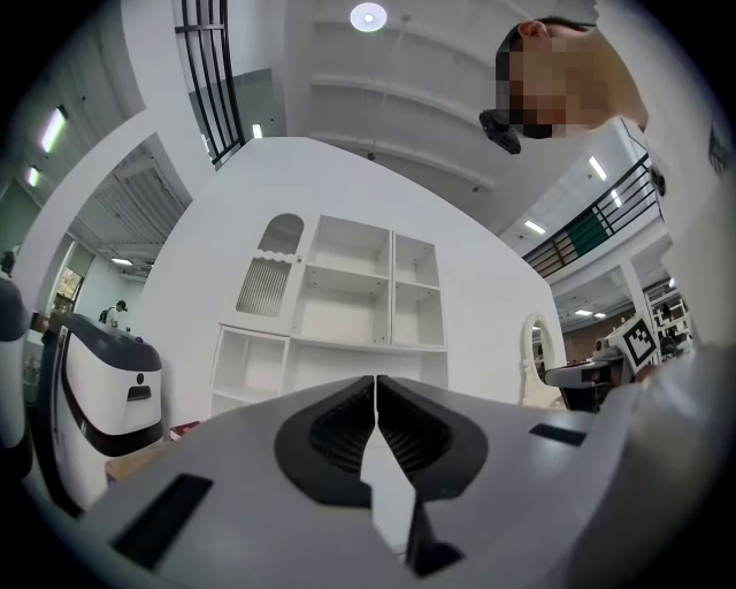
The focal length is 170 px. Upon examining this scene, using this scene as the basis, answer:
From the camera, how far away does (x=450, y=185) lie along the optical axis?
4386mm

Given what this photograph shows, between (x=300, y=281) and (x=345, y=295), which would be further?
(x=345, y=295)

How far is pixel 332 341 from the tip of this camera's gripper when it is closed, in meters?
0.57

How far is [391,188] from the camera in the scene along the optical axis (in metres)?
1.52

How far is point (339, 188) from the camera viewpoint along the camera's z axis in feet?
4.51

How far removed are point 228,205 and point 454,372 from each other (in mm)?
2081

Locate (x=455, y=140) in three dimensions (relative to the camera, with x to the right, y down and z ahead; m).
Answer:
(2.184, -3.970, 3.378)

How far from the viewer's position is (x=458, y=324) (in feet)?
3.59

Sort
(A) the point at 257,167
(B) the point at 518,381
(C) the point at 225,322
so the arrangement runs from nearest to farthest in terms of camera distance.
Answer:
(C) the point at 225,322, (B) the point at 518,381, (A) the point at 257,167

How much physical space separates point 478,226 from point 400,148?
12.491 feet

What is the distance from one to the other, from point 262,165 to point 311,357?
1.89 metres

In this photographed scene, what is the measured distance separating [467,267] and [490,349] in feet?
2.19

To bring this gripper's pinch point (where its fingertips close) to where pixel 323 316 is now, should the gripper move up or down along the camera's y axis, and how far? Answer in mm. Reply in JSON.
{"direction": "down", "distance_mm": 73}

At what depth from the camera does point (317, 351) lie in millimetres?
875

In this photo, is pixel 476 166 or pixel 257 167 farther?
pixel 476 166

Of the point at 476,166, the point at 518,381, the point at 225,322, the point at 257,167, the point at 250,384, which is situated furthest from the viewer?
the point at 476,166

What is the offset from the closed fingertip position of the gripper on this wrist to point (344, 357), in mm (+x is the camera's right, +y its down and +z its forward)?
(-155, 289, 785)

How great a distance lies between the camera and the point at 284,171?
1.35 m

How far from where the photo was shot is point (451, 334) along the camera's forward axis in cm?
105.4

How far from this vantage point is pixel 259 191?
119.8cm

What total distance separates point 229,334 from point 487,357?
4.891ft

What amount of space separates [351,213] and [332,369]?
3.630 feet

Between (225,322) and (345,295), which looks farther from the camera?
(345,295)

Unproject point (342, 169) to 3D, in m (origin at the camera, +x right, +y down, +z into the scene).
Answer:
(-0.295, -1.233, 1.501)

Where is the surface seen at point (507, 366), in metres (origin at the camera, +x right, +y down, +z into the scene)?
(1.037, 0.558, 1.071)

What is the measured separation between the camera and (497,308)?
1.24 meters

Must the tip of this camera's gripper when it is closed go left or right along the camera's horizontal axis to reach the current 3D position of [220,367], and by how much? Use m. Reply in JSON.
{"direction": "left", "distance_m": 0.585}
